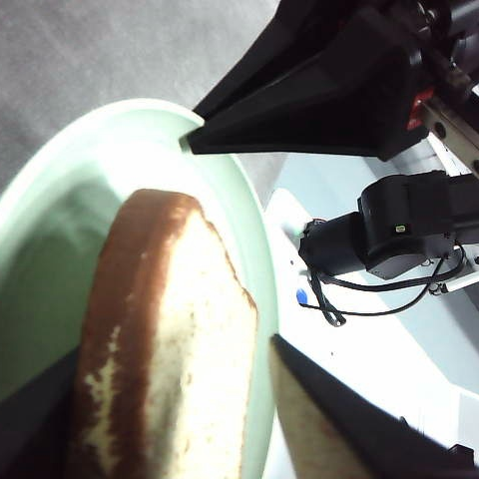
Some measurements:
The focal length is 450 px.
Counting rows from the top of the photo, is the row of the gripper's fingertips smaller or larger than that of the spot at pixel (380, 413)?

The row number is smaller for the gripper's fingertips.

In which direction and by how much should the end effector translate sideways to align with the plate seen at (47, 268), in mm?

Something like 42 millimeters to the left.

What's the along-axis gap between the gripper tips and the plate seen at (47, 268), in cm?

1.9 centimeters in the pointing direction.

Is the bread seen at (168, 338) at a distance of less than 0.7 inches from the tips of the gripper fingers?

No

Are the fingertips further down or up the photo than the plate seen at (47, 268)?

The fingertips are further down in the photo.

